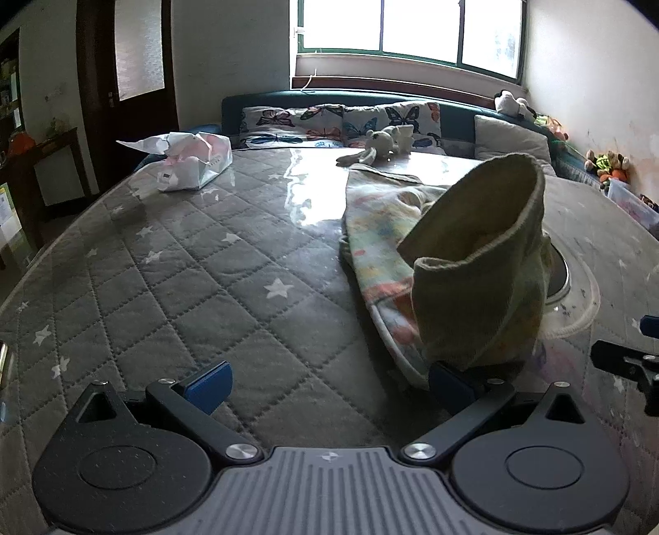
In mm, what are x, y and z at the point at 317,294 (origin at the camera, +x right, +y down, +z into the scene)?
(-11, 3, 240)

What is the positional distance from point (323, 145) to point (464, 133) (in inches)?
36.96

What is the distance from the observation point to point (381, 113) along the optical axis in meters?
1.51

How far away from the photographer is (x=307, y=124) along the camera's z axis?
1.54 metres

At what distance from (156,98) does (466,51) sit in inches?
102.37

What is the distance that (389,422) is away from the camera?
0.16 metres

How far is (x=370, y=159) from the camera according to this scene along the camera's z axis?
47.2 centimetres

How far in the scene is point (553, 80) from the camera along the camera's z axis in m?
1.55

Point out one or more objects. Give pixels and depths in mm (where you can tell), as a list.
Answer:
- olive cuff (486, 263)
- quilted table cover (185, 287): 242 mm
- toys (609, 164)

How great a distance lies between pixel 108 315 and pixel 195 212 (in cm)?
18.3

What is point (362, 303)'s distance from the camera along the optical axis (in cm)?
23.4

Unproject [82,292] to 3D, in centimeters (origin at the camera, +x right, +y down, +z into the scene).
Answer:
(-25.3, 0.3, 23.3)

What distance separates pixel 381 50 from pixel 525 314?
2727 millimetres

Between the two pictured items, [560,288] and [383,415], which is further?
[560,288]

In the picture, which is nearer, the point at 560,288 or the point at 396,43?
the point at 560,288

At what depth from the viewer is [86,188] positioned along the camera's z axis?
1.82 metres

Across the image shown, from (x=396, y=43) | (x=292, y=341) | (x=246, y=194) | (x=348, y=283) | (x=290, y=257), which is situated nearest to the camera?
(x=292, y=341)

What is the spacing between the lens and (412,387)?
17.6 cm
